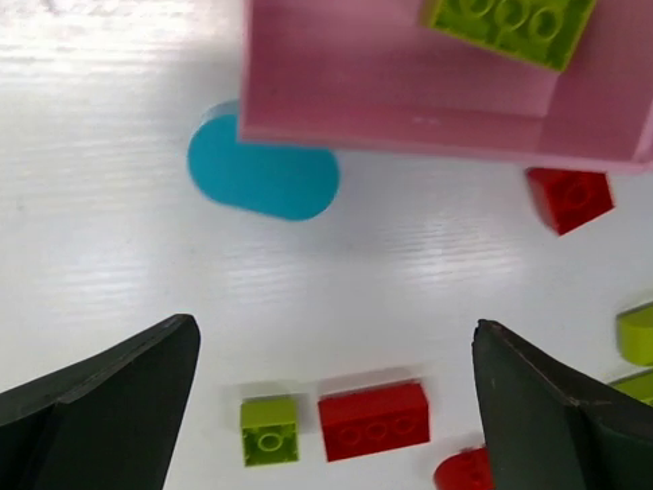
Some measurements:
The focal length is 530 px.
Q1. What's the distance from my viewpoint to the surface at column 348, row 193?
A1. 0.263 meters

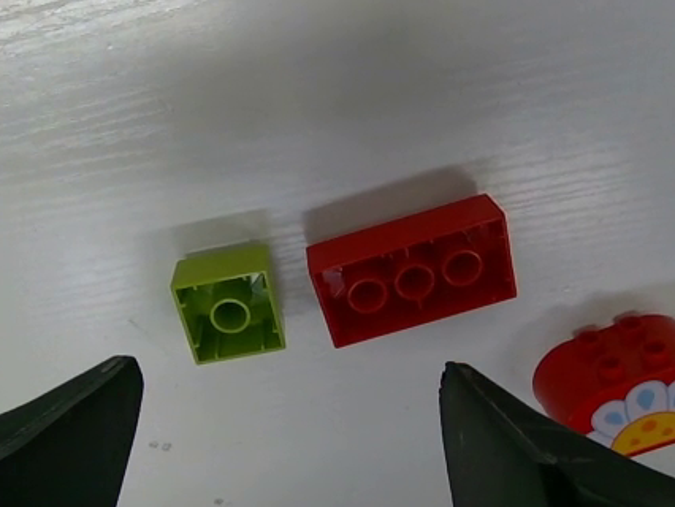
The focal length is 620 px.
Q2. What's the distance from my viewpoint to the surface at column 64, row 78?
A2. 0.187 meters

